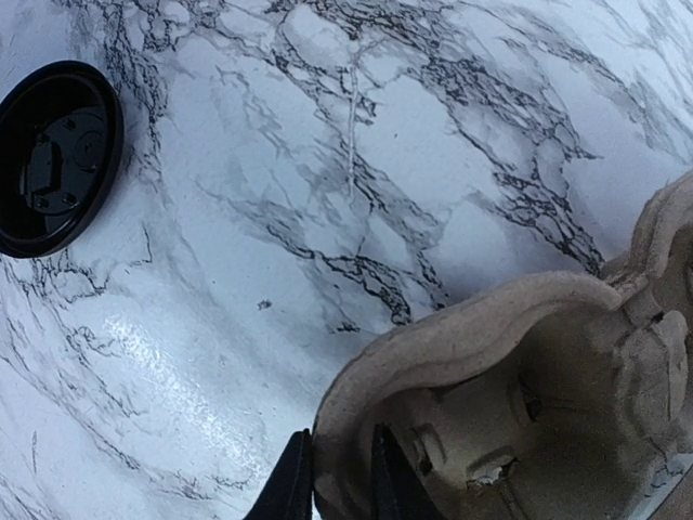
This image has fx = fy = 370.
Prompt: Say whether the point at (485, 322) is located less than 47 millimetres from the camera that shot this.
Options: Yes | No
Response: No

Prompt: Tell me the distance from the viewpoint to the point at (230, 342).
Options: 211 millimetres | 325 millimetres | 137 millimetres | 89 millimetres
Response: 137 millimetres

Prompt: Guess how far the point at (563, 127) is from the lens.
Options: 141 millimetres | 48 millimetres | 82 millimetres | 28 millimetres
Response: 141 millimetres

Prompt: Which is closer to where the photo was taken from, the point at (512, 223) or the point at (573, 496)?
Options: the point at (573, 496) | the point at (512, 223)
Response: the point at (573, 496)

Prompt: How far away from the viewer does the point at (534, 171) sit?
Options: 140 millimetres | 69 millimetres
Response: 140 millimetres

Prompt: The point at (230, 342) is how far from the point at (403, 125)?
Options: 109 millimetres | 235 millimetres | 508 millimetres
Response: 109 millimetres

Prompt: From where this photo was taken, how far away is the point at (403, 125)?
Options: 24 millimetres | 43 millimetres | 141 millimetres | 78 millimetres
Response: 141 millimetres

